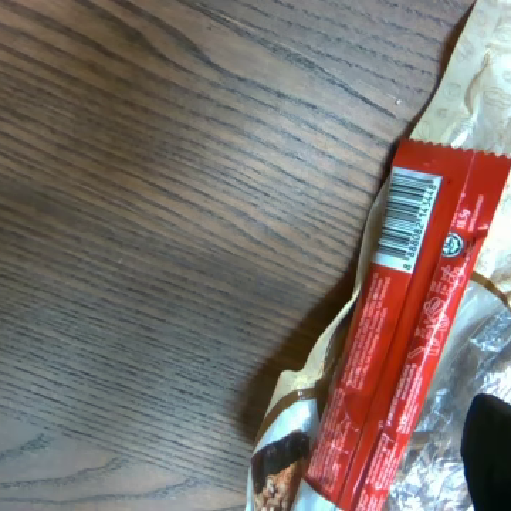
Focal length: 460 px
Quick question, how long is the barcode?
3.2 centimeters
